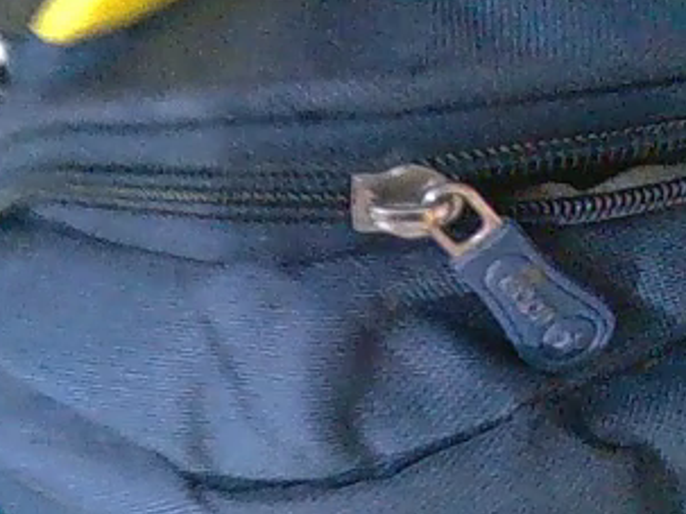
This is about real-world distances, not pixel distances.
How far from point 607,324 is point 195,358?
0.058m

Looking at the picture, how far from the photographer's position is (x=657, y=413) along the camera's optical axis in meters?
0.134

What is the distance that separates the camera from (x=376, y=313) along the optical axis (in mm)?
125

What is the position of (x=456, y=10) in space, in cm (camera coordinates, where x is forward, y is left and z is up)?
(12.1, -1.5, 3.3)

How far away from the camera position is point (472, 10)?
0.121 metres

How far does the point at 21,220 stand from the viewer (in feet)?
0.534

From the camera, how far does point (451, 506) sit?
128 mm

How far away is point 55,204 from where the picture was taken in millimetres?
148

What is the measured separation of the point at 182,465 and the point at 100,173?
4.5 cm

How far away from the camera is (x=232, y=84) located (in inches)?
4.81

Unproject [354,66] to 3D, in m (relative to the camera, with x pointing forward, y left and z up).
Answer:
(0.118, -0.001, 0.025)

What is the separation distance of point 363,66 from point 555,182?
0.111ft

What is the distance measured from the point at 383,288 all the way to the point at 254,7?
0.148ft

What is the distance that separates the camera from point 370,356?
0.405ft

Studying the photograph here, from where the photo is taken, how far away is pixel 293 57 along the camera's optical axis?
12.2cm

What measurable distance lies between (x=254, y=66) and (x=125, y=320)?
0.140ft

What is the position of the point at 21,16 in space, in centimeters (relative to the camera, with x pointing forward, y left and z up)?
(13.1, 4.7, 3.5)

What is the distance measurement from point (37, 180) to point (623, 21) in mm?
94
